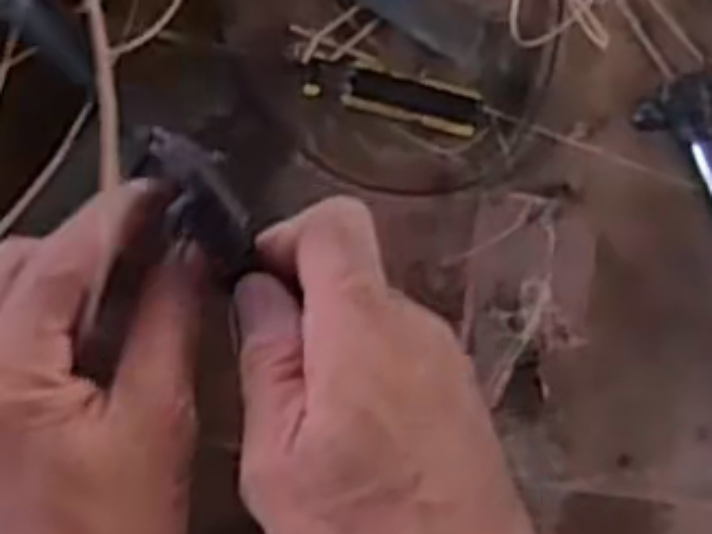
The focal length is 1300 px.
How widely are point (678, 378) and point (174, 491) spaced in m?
0.333

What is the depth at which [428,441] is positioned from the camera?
365mm

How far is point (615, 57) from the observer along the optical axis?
645 mm

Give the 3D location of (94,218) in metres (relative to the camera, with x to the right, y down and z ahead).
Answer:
(-0.079, -0.015, 0.390)

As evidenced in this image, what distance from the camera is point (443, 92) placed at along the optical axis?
0.625 metres

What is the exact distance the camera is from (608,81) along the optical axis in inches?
25.22

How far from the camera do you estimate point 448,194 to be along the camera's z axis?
0.641 m

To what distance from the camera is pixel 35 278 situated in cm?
38.3

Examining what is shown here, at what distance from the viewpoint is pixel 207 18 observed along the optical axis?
0.624m

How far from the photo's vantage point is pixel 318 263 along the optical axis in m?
0.387

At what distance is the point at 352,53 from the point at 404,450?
31.0 centimetres

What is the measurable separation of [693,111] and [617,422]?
15.5cm

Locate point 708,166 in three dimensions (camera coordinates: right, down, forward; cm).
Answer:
(17.3, -5.0, 63.4)

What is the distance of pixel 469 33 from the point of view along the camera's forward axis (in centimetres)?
64.4

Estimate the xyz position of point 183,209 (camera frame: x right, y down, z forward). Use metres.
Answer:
(-0.054, -0.018, 0.404)

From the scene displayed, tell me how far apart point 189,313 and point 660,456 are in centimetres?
30.5

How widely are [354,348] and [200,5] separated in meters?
0.308

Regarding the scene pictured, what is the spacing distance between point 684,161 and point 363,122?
6.28 inches
